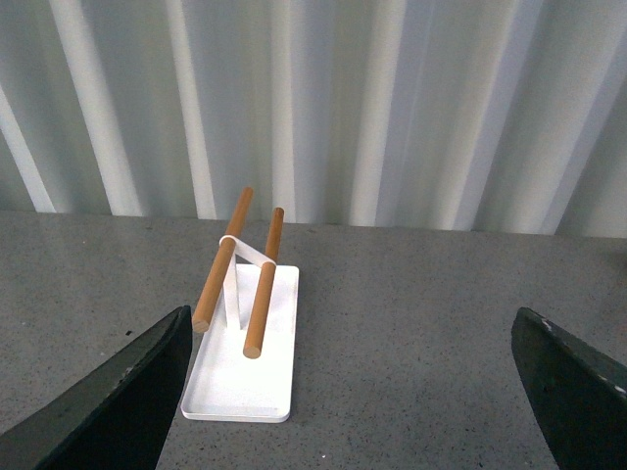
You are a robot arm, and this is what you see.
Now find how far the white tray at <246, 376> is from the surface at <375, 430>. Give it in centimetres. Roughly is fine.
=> 15
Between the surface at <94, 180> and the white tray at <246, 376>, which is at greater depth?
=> surface at <94, 180>
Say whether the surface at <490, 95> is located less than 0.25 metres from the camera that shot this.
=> no
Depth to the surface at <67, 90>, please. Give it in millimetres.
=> 612
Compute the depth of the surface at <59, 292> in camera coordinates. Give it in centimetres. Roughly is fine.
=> 53
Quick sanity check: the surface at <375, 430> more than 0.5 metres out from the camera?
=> no
